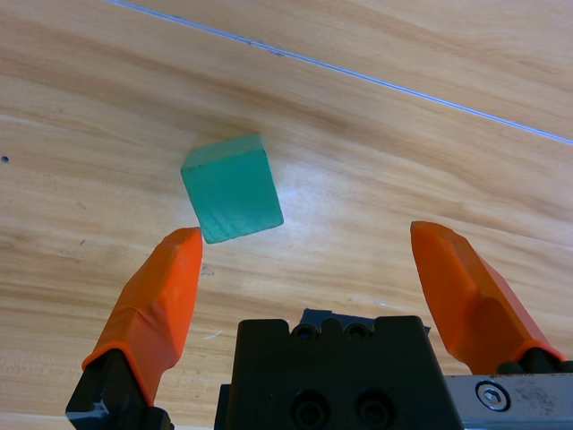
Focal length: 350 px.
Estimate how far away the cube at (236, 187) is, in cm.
16.3
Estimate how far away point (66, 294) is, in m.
0.22
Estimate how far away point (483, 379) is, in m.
0.07
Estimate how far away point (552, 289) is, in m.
0.27
